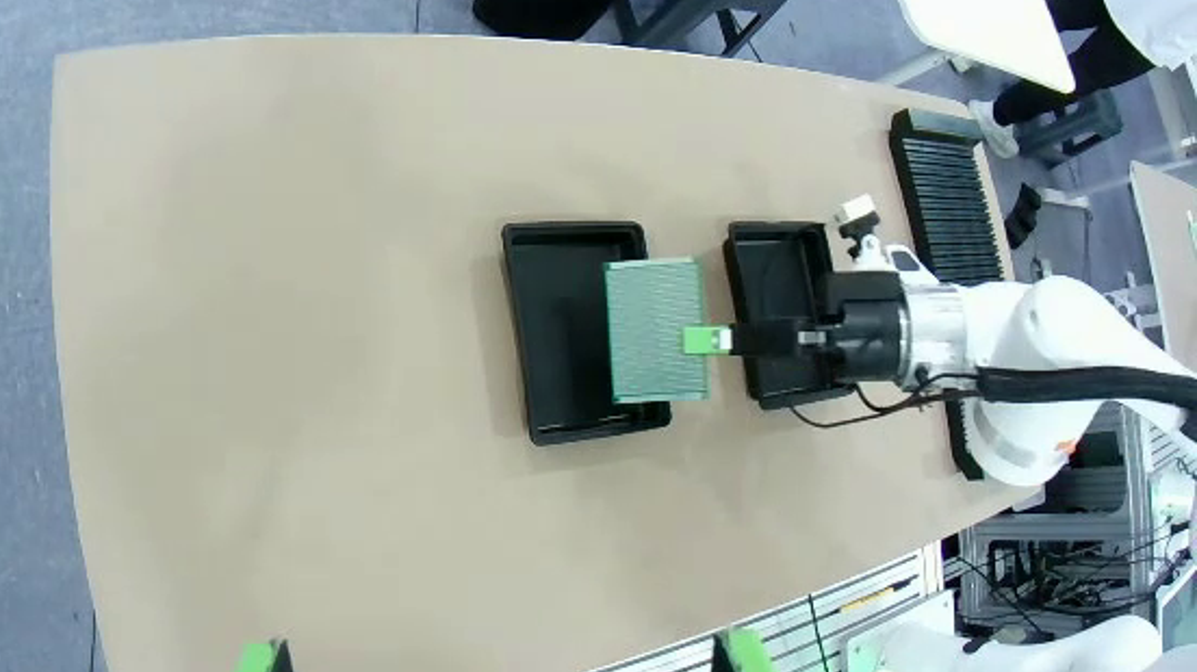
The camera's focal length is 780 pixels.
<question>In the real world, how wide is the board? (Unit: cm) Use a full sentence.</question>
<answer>The breadth of the board is about 6.5 cm.</answer>
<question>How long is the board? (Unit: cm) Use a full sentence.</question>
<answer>End to end, the board spans about 11.7 cm.</answer>
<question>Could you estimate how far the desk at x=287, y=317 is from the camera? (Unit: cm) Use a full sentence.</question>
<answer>In camera coordinates, the desk has a depth of 59.8 cm.</answer>
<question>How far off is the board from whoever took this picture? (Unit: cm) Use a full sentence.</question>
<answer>In camera coordinates, the board has a depth of 63.7 cm.</answer>
